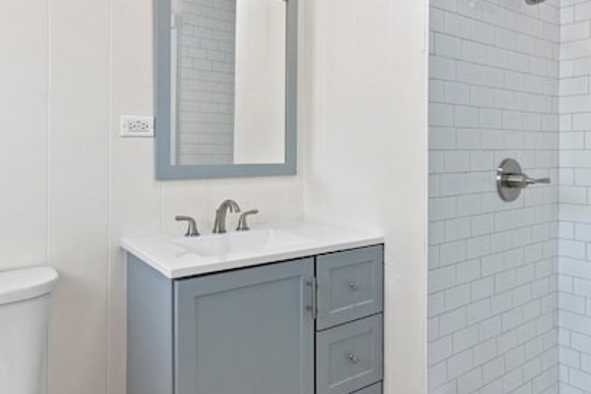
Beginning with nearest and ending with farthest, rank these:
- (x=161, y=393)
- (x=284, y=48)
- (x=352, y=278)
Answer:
(x=161, y=393), (x=352, y=278), (x=284, y=48)

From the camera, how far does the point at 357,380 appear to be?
1.73 m

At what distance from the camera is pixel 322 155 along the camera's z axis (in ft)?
6.74

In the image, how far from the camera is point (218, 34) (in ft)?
6.07

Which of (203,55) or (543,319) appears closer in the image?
(203,55)

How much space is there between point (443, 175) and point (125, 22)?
1.29 metres

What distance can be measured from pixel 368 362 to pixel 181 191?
0.96 m

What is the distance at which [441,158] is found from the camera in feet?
5.38

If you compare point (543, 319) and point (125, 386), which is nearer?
point (125, 386)

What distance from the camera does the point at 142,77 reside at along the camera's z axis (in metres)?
1.69

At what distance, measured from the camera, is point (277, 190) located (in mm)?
2077

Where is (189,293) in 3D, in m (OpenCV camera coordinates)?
(-0.30, 0.27, 1.34)

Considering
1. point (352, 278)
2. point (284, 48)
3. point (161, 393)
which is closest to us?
point (161, 393)

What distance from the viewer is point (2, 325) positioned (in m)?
1.34

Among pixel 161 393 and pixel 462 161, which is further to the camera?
pixel 462 161

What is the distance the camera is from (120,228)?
169cm

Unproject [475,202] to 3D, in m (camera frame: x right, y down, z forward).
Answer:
(0.69, 0.02, 1.79)

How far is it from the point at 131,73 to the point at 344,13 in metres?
0.90

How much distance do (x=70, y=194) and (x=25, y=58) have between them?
0.47 meters

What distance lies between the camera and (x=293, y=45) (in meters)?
2.05

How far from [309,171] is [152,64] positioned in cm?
83

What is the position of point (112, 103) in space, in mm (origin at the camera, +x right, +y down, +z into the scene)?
(-663, -340, 1635)

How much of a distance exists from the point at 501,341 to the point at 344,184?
913 mm
